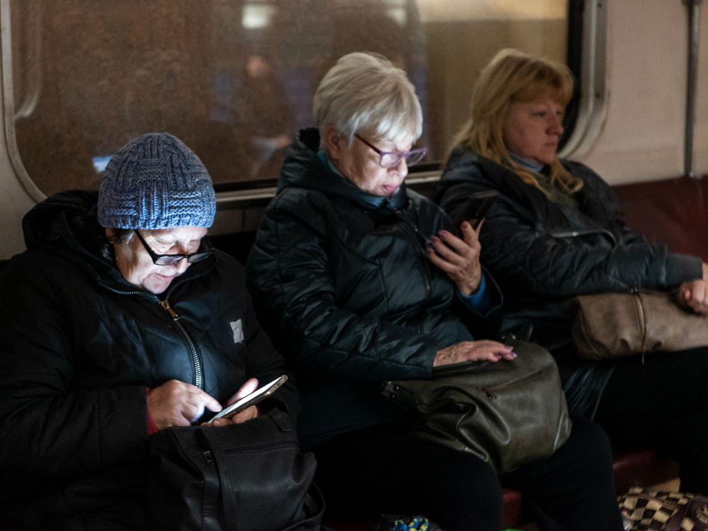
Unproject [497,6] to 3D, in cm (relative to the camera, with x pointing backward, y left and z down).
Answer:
(-439, -67, -120)

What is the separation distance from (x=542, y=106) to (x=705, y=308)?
0.99 m

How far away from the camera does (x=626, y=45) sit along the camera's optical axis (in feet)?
15.3

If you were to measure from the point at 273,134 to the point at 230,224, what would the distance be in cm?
49

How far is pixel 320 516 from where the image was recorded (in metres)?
2.26

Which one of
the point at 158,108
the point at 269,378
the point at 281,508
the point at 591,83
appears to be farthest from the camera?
the point at 591,83

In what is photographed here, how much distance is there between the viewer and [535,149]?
3724 millimetres

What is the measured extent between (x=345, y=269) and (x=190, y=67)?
3.47 ft

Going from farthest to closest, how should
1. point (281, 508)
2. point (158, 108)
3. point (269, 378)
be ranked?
1. point (158, 108)
2. point (269, 378)
3. point (281, 508)

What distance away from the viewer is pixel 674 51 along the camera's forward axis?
4.84 m

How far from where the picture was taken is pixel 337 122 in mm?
3021

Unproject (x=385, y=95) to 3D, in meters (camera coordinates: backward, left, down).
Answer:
(-2.98, -0.10, -0.53)

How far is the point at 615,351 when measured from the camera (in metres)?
3.23

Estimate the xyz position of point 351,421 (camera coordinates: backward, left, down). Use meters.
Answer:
(-2.84, 0.01, 0.47)

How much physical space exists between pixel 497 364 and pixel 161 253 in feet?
3.56

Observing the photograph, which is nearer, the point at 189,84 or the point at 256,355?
the point at 256,355

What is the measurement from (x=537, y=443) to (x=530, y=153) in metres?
1.38

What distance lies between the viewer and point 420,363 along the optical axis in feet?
9.15

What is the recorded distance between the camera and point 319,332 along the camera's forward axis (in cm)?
278

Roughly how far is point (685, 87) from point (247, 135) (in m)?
2.56

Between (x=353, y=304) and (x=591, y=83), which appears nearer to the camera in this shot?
(x=353, y=304)

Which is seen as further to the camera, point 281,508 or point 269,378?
point 269,378

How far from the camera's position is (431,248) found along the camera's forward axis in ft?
10.1
